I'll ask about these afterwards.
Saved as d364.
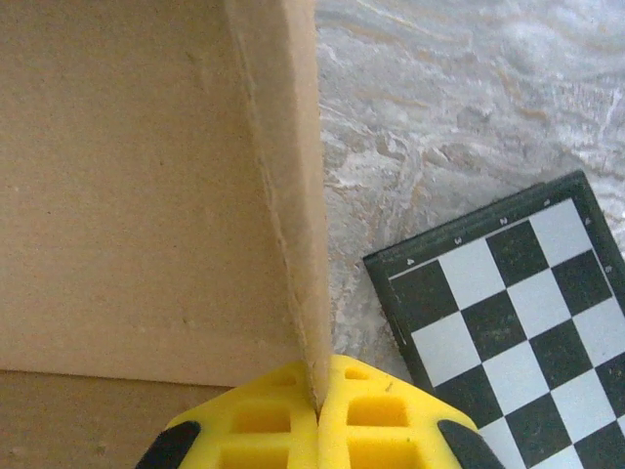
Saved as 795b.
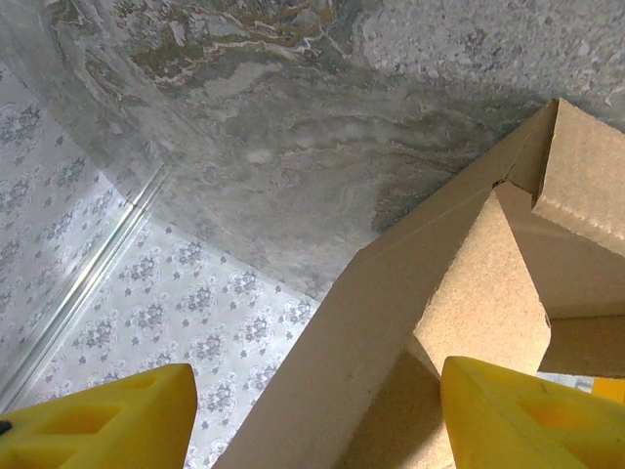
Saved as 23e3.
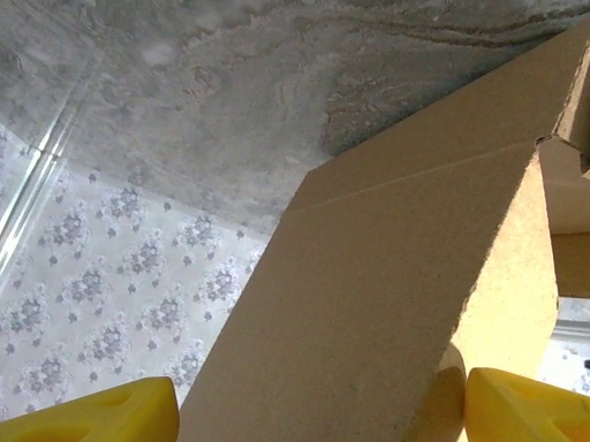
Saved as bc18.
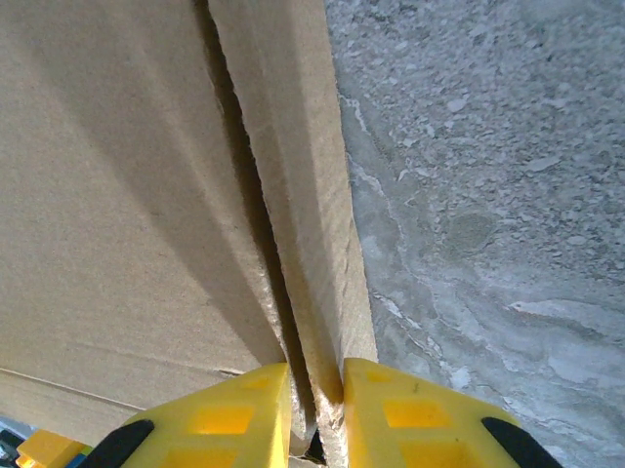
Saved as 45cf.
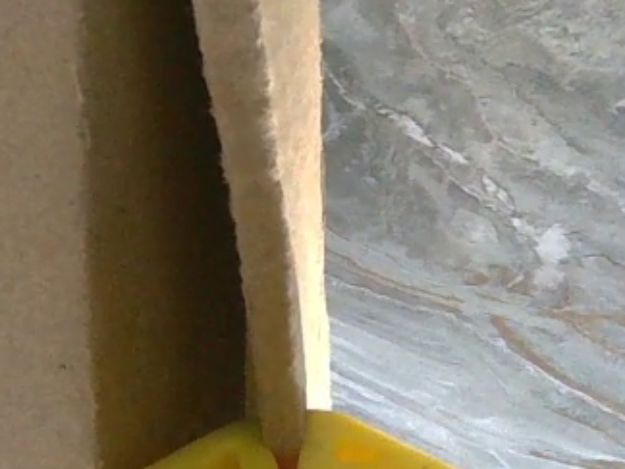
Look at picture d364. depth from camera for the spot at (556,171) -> 33.8 cm
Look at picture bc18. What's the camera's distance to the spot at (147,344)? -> 14.0 cm
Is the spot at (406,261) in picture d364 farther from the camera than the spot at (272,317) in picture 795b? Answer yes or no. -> no
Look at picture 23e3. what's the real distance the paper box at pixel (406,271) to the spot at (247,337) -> 10.8 cm
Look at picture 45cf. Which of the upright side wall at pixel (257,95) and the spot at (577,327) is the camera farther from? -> the spot at (577,327)
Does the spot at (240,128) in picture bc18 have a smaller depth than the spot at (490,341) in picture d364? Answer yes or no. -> yes
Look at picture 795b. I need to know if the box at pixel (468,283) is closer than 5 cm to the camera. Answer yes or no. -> no
